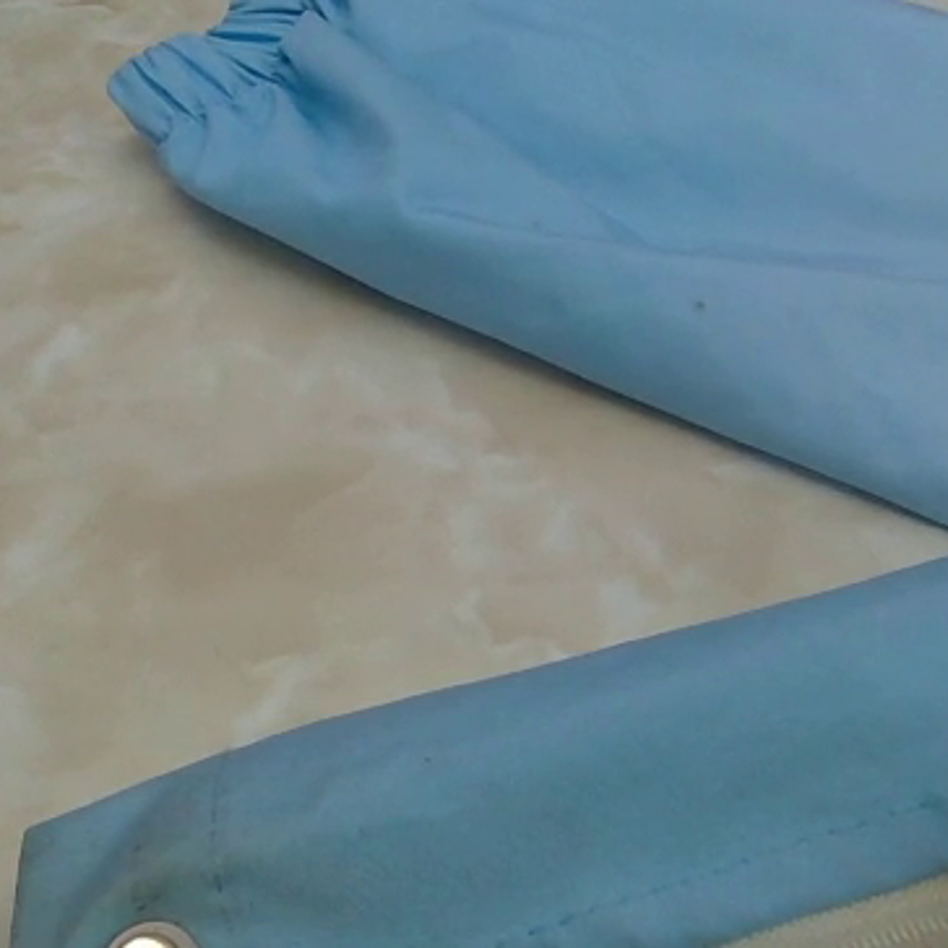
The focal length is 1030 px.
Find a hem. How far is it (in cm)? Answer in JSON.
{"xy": [514, 821], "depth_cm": 10.3}
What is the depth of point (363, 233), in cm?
22.7
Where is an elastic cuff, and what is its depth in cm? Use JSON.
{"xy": [217, 37], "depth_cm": 28.8}
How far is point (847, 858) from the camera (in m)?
0.100
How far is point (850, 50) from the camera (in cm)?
25.5
